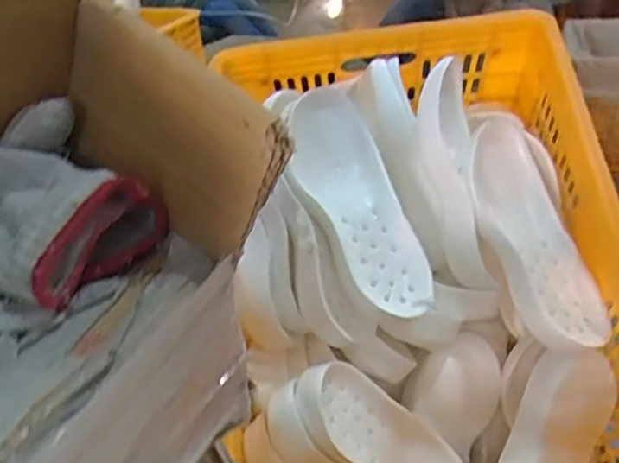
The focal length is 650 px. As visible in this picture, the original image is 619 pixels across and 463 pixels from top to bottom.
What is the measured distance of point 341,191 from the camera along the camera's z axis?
0.753 meters

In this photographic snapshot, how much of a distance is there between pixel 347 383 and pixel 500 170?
32.5cm

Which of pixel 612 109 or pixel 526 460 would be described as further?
pixel 612 109

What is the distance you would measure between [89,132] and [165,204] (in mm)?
74

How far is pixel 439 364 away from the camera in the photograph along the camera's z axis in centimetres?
81.8

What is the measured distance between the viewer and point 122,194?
35.6 cm

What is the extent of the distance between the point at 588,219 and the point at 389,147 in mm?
265

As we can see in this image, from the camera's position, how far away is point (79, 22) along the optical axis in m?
0.388

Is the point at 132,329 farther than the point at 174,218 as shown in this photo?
No

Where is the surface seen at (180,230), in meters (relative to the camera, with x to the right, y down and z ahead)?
(-0.077, -0.001, 0.390)

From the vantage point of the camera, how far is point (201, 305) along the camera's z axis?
360 mm

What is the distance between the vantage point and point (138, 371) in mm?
315

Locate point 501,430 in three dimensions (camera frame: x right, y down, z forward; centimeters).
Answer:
(25.2, 26.1, 85.5)

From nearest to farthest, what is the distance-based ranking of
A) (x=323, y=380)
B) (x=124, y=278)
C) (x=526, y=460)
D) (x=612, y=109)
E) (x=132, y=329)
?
(x=132, y=329) < (x=124, y=278) < (x=323, y=380) < (x=526, y=460) < (x=612, y=109)

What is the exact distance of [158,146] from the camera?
1.261 feet

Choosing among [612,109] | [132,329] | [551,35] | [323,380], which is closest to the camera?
[132,329]

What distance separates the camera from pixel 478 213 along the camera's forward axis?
768mm

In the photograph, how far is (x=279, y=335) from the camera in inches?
30.13

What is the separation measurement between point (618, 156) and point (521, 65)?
1690mm

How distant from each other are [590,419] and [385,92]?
1.538 ft

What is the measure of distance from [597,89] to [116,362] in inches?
109.08

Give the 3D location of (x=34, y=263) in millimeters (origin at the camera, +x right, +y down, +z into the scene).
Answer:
(-138, 16, 325)

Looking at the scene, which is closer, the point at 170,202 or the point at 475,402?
the point at 170,202
